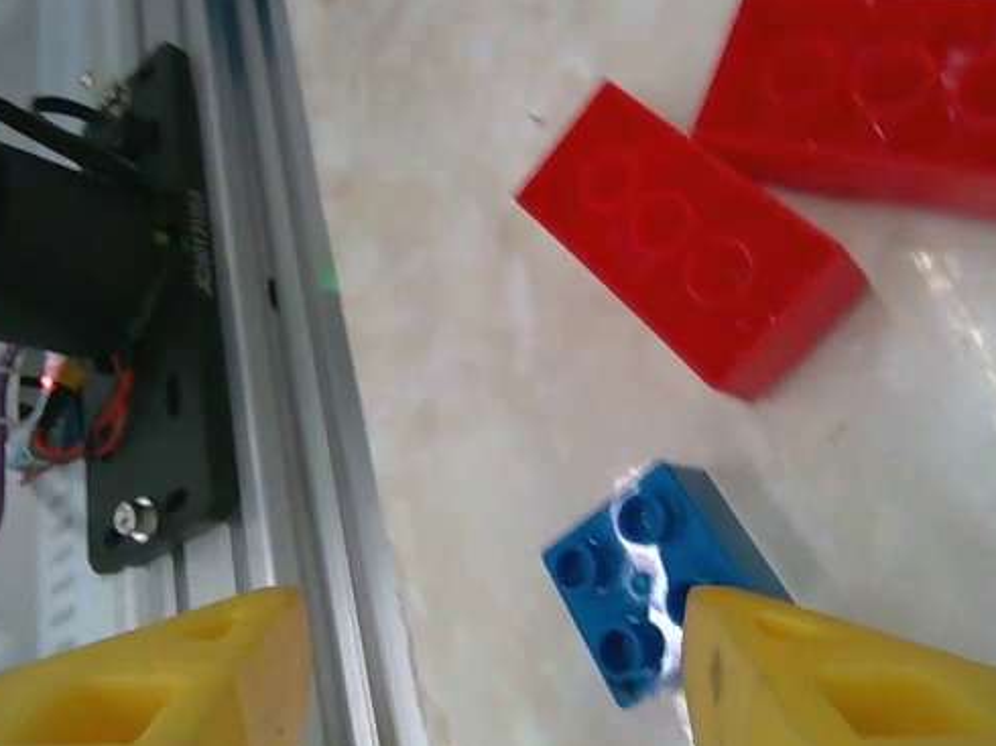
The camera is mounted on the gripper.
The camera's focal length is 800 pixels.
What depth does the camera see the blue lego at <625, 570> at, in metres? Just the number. 0.143
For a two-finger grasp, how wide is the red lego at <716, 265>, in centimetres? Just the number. 3.1
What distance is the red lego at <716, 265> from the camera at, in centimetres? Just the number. 14.4
